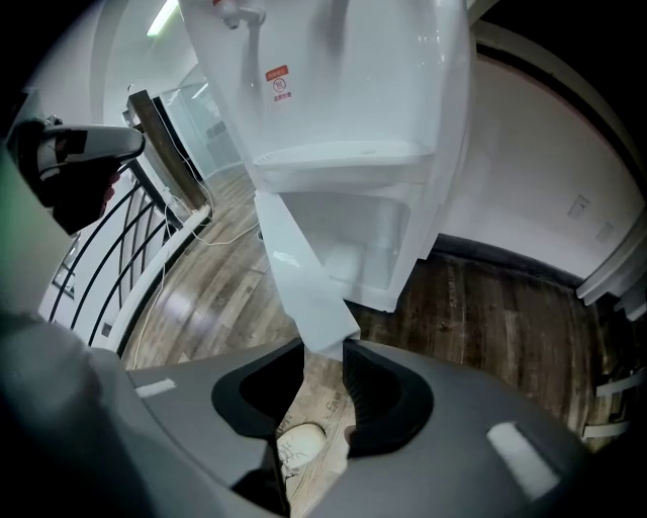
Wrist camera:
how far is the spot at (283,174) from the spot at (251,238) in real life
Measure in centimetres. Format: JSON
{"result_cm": 74.0}
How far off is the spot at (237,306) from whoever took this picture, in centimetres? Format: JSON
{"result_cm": 56.9}
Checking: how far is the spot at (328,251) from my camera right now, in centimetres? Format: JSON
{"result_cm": 54.7}
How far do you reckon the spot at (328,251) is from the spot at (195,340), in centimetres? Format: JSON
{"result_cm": 67.8}
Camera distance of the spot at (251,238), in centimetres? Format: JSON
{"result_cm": 82.6}
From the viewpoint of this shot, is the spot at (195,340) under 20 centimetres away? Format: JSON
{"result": false}
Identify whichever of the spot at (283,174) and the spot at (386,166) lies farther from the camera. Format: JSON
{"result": "spot at (283,174)"}
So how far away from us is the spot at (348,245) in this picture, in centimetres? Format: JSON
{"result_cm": 54.6}
